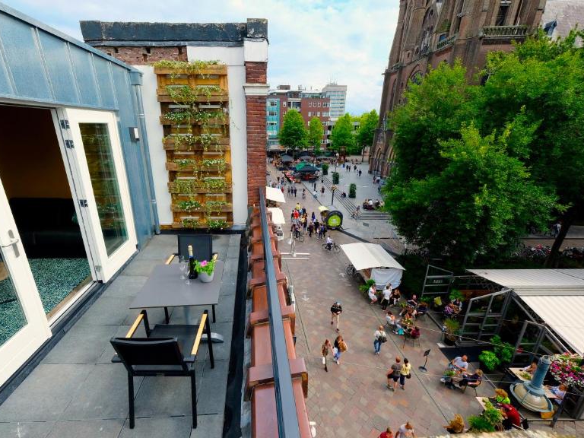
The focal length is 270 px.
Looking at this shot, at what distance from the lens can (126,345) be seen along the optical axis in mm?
1679

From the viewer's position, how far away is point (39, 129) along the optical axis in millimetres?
4739

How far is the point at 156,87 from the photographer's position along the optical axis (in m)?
4.71

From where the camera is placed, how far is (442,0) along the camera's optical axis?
26.0m

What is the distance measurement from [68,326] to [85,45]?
3348 mm

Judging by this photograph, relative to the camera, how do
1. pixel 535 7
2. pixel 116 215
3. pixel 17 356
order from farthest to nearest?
pixel 535 7 → pixel 116 215 → pixel 17 356

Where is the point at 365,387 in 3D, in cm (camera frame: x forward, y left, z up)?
(758, -188, -453)

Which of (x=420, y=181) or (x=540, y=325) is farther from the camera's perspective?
(x=420, y=181)

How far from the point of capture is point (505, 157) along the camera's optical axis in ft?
31.6

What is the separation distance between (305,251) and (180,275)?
1230 centimetres

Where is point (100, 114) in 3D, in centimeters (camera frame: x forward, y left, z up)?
(353, 275, 149)

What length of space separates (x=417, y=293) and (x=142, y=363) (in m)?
11.8

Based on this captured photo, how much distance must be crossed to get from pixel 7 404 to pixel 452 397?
9102mm

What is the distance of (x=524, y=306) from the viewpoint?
8.70 metres

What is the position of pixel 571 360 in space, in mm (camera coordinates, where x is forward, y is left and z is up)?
(6681, -5940, -3055)

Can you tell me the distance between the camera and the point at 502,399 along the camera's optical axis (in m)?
6.94

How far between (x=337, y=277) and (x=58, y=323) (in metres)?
11.1

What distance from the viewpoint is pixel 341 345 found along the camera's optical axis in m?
8.10

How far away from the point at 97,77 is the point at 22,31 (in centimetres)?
124

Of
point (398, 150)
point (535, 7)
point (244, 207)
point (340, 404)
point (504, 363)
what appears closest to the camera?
point (244, 207)

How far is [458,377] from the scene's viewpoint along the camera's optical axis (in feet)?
25.7

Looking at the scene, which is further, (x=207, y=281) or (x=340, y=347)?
(x=340, y=347)
